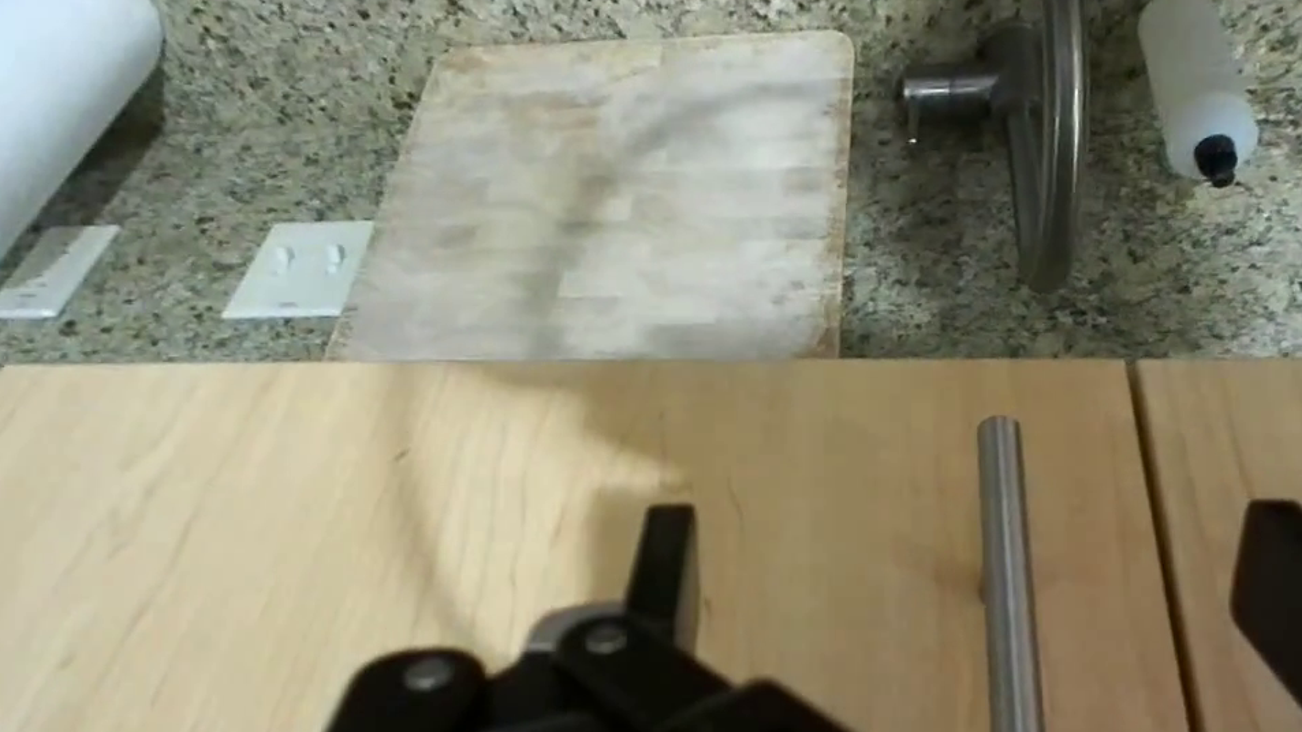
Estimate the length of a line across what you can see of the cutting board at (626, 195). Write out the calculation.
Real size ≈ 37.9 cm
Opposite edges: (382, 196), (847, 195)
Size in the image = √((847 − 382)² + (196 − 195)²) = 465 px
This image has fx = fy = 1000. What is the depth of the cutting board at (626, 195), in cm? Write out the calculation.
Depth = focal length × real size ÷ size in the image = 1000 × 37.9 ÷ 465 = 81.5 cm
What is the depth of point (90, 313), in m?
0.851
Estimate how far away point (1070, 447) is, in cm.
30.4
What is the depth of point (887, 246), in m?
0.803
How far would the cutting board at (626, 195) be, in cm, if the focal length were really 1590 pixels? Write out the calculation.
Depth = focal length × real size ÷ size in the image = 1590 × 37.9 ÷ 465 = 129.6 cm
